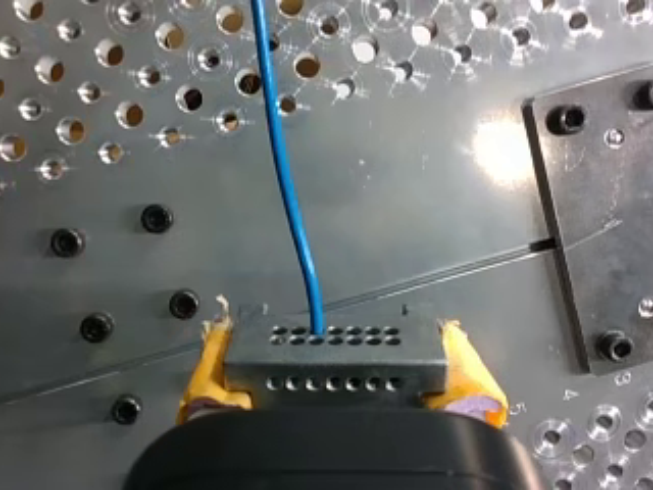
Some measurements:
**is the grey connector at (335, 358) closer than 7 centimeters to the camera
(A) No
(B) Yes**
(A)

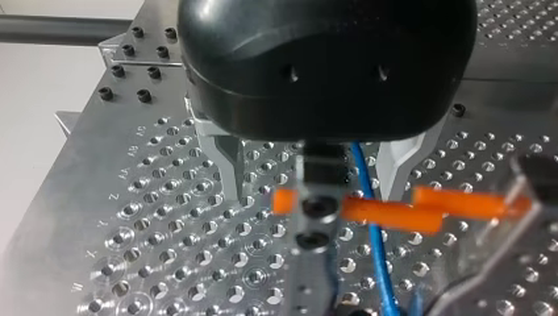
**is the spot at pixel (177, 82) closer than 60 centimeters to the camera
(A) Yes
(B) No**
(A)

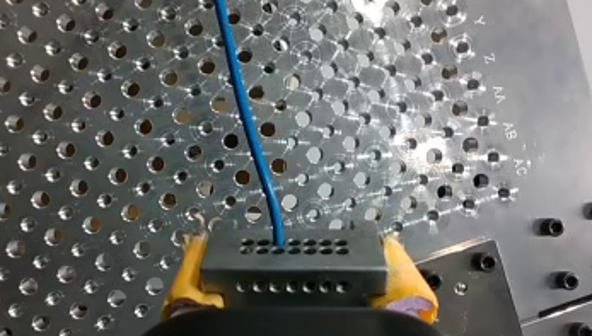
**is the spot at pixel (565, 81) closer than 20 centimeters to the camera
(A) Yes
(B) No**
(B)

